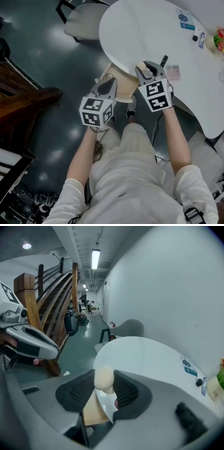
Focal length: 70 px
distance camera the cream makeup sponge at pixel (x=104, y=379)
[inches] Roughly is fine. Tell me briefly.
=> About 4 inches from the camera.
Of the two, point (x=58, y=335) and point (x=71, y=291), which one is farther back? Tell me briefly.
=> Point (x=71, y=291) is deeper.
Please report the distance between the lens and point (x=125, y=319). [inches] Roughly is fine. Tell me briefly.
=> It's roughly 50 inches from the lens.
